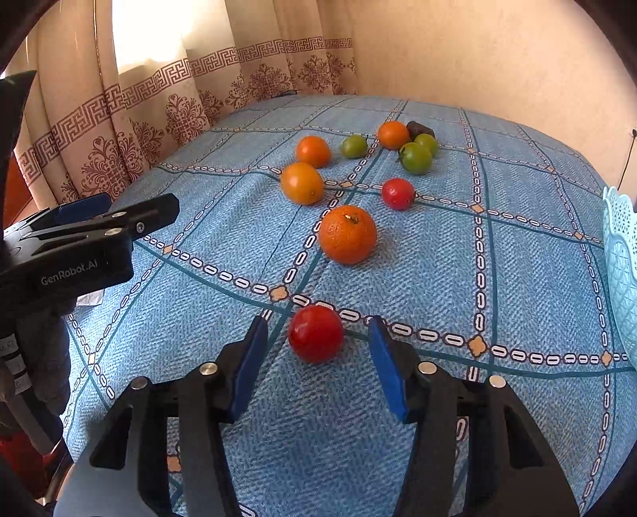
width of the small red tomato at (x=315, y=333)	2.7 cm.
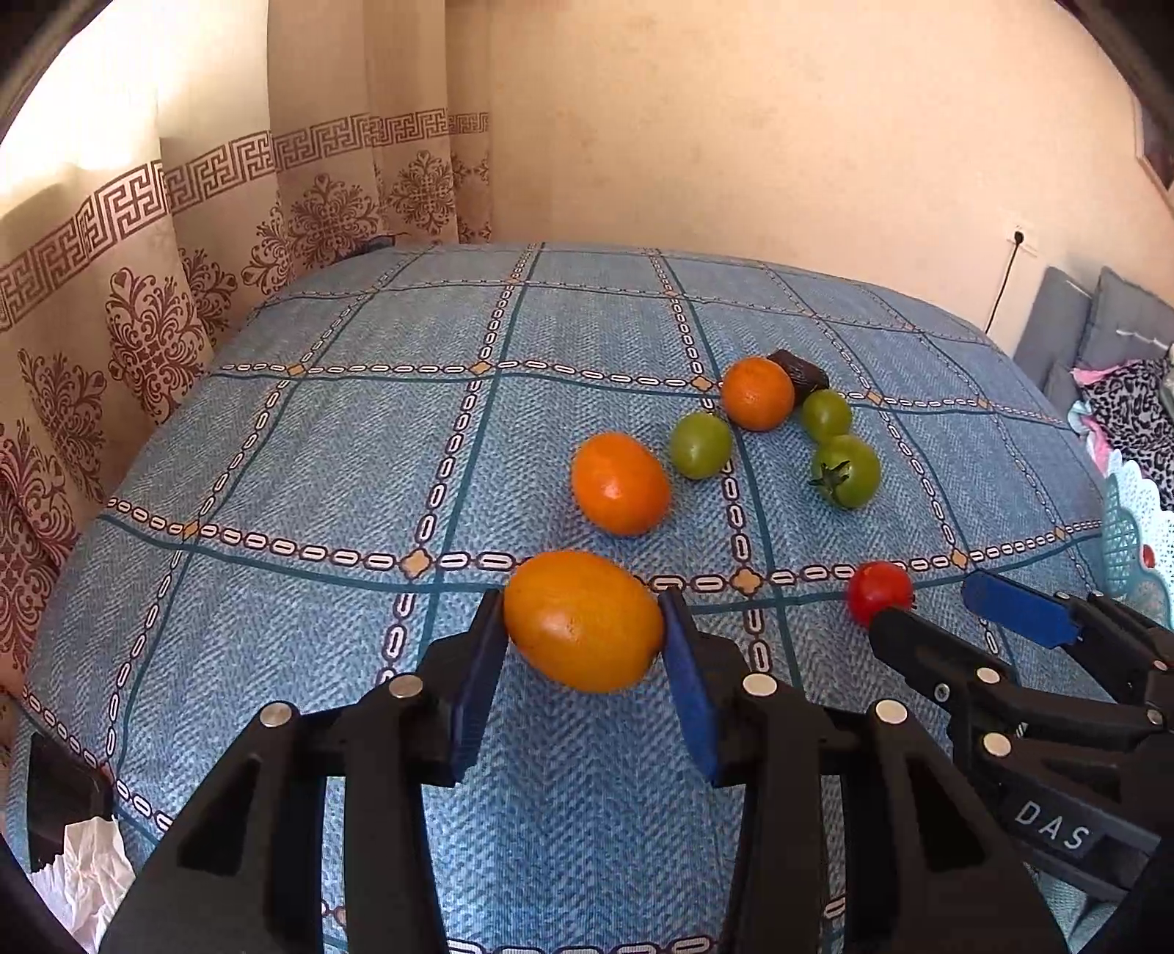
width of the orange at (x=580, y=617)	4.2 cm.
